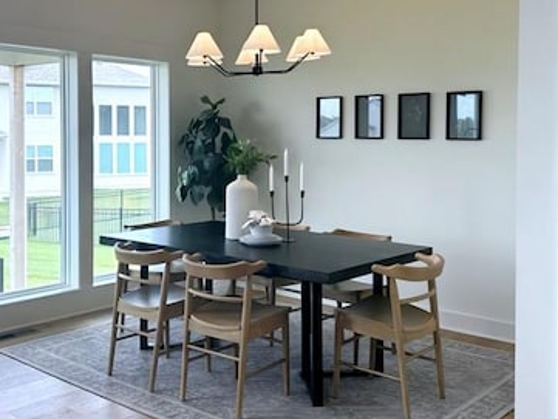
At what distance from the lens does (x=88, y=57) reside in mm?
5186

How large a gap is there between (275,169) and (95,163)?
1.61 metres

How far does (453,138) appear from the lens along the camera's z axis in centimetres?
485

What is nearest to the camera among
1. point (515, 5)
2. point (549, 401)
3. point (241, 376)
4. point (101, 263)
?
point (549, 401)

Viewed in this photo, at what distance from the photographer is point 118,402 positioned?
3565mm

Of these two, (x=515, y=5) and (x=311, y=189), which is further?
(x=311, y=189)

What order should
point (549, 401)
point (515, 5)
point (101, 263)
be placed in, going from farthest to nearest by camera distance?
point (101, 263), point (515, 5), point (549, 401)

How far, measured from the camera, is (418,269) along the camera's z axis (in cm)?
335

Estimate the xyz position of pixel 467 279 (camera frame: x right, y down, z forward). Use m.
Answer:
(1.37, 0.50, 4.94)

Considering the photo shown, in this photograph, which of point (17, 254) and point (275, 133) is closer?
point (17, 254)

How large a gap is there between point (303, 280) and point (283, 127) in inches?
110

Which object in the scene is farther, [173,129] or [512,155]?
[173,129]

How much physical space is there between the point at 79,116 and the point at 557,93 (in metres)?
3.81

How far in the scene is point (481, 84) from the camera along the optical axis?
4.71 metres

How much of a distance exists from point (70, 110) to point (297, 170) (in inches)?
79.1

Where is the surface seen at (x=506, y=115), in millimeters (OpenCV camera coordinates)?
(1580, -663, 4628)

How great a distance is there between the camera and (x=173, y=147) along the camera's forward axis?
6035 millimetres

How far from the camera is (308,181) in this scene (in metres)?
5.77

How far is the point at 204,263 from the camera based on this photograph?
143 inches

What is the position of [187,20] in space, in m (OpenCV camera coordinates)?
(-0.85, -1.76, 5.97)

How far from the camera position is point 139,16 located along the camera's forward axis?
18.2 feet

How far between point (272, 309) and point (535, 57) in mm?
1860

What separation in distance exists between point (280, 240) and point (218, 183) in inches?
74.1
